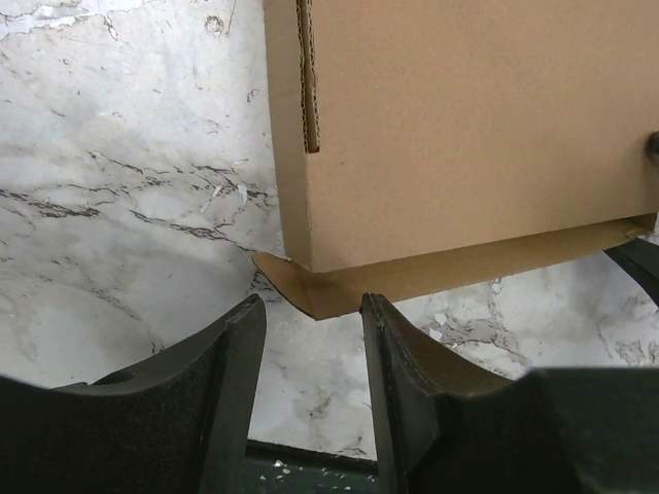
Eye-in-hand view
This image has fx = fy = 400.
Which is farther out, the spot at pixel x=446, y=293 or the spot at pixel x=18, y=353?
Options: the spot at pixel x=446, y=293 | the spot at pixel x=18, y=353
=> the spot at pixel x=446, y=293
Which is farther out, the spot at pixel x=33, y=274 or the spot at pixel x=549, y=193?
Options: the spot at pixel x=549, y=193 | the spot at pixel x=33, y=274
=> the spot at pixel x=549, y=193
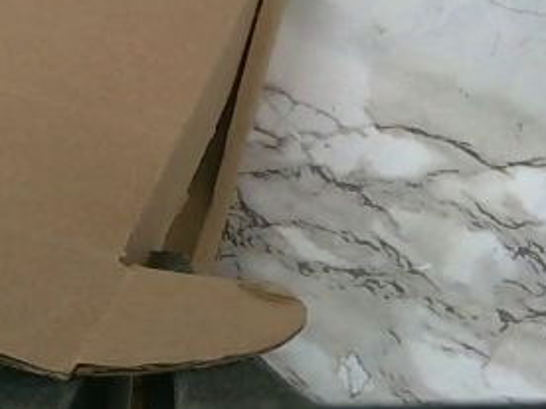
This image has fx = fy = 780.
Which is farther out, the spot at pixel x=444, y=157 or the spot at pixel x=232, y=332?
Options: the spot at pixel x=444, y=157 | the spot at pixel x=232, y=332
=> the spot at pixel x=444, y=157
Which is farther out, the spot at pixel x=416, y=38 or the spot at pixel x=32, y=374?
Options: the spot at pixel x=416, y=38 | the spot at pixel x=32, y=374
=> the spot at pixel x=416, y=38
